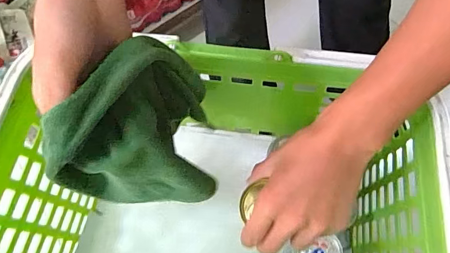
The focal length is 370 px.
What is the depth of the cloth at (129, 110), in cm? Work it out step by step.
Opposite edges: (41, 120), (205, 120)
Real size ~ 13.5 cm
Size in pixels = 205 - 41 = 164 px
Depth = focal length * real size / size in pixels = 370 * 13.5 / 164 = 30.5 cm
